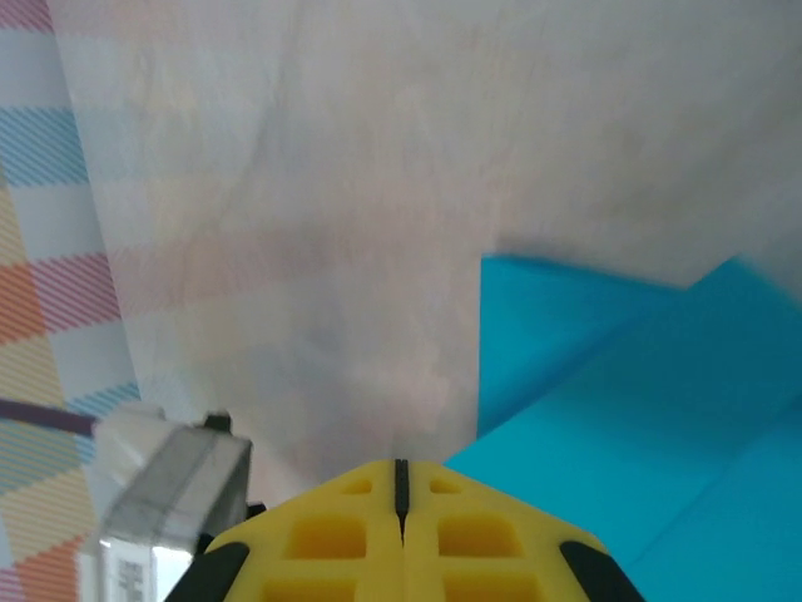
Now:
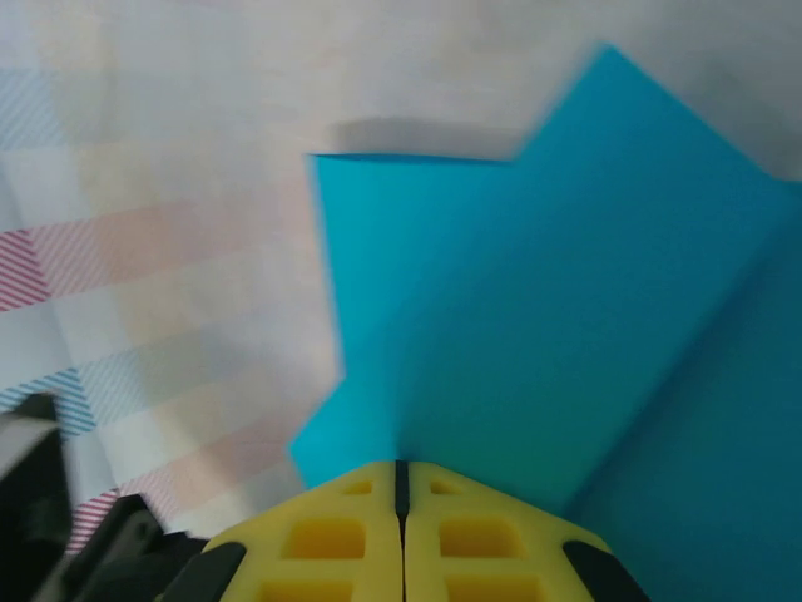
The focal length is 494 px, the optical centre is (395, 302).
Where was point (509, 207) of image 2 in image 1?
[654, 317]
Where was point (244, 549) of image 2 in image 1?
on the gripper
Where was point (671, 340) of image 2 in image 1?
[770, 415]
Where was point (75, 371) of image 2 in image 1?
[136, 388]
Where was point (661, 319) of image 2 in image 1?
[764, 400]
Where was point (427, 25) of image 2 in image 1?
[592, 184]
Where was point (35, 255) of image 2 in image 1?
[112, 279]
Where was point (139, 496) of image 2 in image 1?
[259, 505]
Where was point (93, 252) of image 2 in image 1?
[194, 285]
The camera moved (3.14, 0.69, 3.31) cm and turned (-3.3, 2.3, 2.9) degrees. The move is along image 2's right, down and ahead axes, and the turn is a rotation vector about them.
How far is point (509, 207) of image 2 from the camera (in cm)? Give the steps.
In image 1: (654, 317)
Lens distortion: small
Corrected for the turn = (654, 317) rotated by (3.3, -2.3, -2.9) degrees = (629, 276)
Shift in x = 629 − 509 = 120 px
Pixels from centre = 629 − 395 = 234 px
Depth = (focal length × move right − pixels from centre × move ahead) / shift = (494 × 3.14 − 234 × 3.31) / 120 = (1551.16 − 774.54) / 120 = 776.62 / 120 = 6.5 cm
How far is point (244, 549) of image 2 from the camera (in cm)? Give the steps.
In image 1: it moves with the camera, so can't triangulate
Depth ≈ 6.2 cm
